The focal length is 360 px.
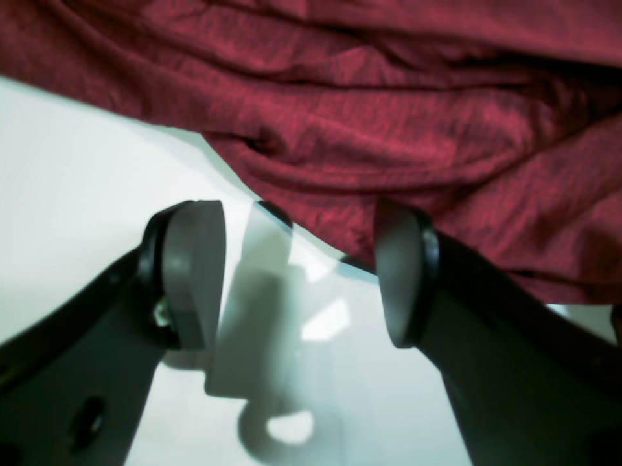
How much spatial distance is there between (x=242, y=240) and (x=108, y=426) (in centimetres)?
9.4

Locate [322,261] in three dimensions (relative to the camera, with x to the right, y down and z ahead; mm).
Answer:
(5, 12, 153)

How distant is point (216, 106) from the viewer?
15.0 centimetres

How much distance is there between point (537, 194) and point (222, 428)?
16.1 centimetres

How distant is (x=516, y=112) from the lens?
15.6cm

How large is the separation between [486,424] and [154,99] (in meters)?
0.165

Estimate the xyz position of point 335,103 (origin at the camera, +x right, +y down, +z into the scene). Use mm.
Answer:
(11, -57, 158)

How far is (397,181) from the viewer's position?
15.2 centimetres

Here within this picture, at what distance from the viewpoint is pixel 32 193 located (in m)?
0.155

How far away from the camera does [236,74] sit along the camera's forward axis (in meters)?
0.158

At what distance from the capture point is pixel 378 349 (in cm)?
14.8

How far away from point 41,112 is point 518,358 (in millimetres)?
204

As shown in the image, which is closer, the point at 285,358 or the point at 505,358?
the point at 505,358

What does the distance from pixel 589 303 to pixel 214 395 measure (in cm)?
16.0

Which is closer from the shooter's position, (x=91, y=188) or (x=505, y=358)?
(x=505, y=358)

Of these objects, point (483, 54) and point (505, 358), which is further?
point (483, 54)

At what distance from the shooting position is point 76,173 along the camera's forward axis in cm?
15.6

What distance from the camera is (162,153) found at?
157 millimetres

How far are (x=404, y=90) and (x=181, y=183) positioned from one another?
0.107 m

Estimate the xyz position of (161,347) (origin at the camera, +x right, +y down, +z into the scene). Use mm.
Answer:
(-36, 28, 84)

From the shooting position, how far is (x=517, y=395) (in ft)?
0.197
